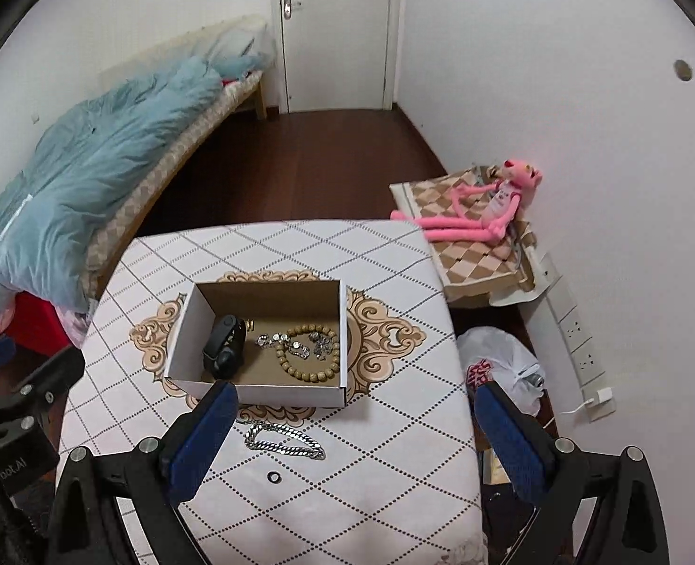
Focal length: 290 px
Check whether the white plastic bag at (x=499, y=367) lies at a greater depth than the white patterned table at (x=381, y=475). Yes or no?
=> yes
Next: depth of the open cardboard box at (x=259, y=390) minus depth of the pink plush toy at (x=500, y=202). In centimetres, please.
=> -47.2cm
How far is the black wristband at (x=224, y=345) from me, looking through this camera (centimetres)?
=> 29.1cm
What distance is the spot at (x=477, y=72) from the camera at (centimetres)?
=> 83.1cm
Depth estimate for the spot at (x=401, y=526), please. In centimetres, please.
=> 20.9cm
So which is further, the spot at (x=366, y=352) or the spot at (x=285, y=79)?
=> the spot at (x=285, y=79)
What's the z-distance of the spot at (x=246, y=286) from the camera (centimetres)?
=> 32.0cm
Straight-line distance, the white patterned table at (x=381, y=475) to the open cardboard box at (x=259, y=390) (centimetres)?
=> 15.0cm
